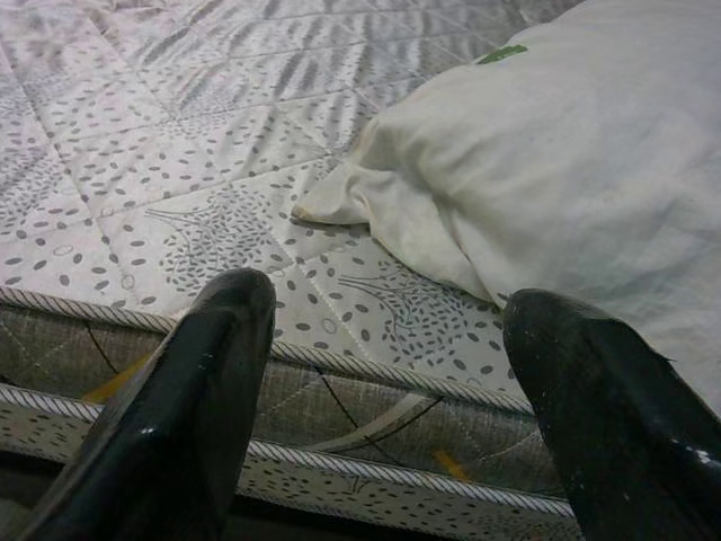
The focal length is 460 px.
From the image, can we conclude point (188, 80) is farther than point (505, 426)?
Yes

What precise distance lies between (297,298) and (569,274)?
16.7cm

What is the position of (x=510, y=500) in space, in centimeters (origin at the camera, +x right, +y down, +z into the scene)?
(9.5, 15.0, 29.6)

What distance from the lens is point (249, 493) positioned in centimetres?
38.7

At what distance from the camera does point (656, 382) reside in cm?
6.3

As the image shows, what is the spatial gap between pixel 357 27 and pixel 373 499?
58.6cm

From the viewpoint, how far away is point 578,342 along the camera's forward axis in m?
0.074

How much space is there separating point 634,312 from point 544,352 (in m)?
0.194

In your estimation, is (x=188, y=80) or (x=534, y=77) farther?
(x=188, y=80)

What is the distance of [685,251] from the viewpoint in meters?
0.229

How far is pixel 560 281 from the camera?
0.268 metres

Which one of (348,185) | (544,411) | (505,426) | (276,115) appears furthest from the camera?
(276,115)

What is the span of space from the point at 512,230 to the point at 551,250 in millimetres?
28

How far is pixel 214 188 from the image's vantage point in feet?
1.182

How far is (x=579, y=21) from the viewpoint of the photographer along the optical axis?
1.177 ft

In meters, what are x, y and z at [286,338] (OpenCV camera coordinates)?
(-0.047, 0.042, 0.281)

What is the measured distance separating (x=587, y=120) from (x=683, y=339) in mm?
133

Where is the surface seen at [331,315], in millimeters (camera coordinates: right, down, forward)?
(-21, 29, 297)

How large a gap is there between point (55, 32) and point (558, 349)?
0.621 meters

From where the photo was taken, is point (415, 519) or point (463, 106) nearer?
point (463, 106)

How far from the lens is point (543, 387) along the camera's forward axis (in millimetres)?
85

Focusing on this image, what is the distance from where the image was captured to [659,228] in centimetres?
23.5

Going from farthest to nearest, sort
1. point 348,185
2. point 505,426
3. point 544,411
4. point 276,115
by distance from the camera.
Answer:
point 276,115 > point 348,185 > point 505,426 > point 544,411
